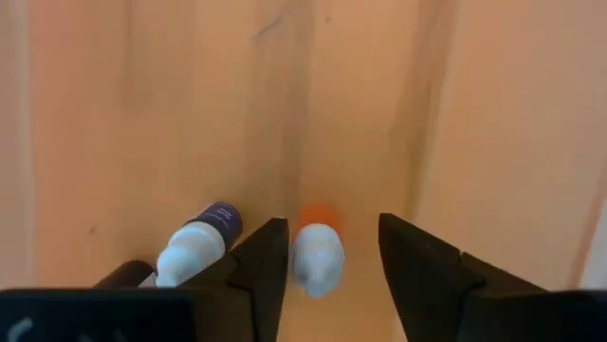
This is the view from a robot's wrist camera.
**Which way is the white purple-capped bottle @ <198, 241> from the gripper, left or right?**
Horizontally, the white purple-capped bottle @ <198, 241> is offset from the gripper to the left.

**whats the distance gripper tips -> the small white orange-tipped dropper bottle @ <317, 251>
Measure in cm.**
The gap between the jaw tips and the small white orange-tipped dropper bottle @ <317, 251> is about 1.8 cm.

